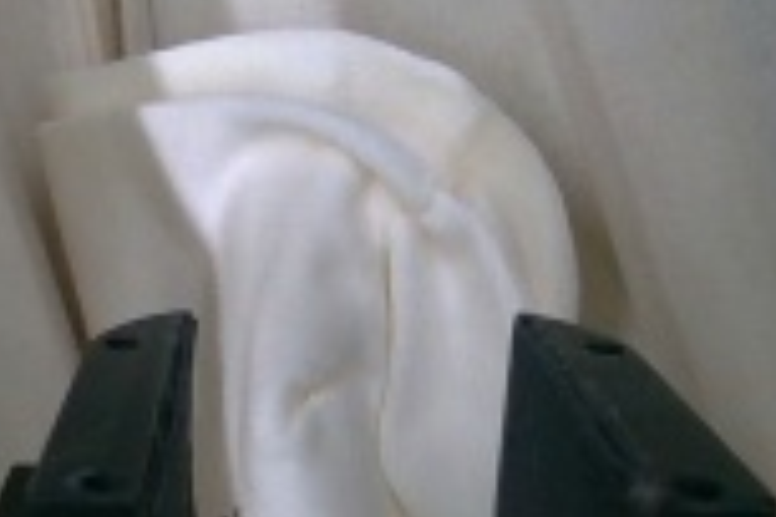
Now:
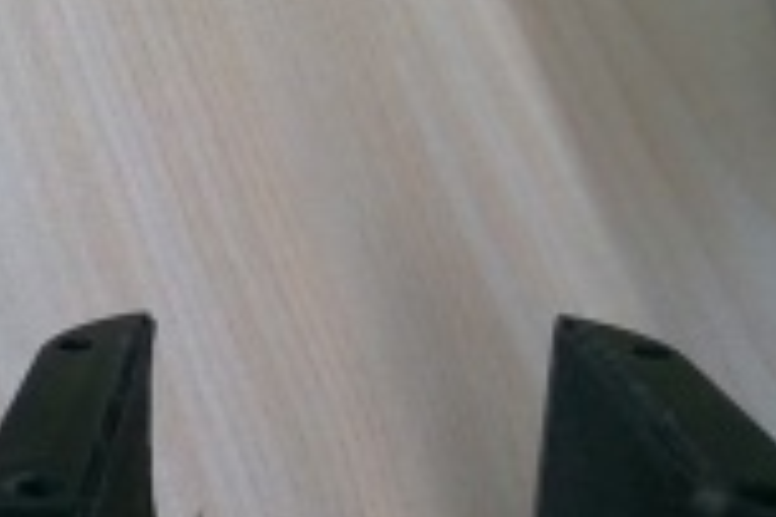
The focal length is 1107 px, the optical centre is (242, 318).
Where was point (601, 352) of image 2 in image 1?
on the gripper
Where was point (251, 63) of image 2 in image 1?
out of view
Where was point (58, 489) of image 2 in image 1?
on the gripper
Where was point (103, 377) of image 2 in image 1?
on the gripper
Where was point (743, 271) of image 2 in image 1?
out of view
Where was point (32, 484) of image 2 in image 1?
on the gripper
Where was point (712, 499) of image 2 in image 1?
on the gripper
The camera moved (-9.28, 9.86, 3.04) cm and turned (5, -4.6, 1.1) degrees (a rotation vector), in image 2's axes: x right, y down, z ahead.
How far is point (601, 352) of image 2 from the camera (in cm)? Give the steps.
Match in image 1: it moves with the camera, so can't triangulate
Estimated depth ≈ 9.3 cm
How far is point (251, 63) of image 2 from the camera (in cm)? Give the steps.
Match in image 1: out of view, so can't triangulate
Estimated depth ≈ 18.2 cm
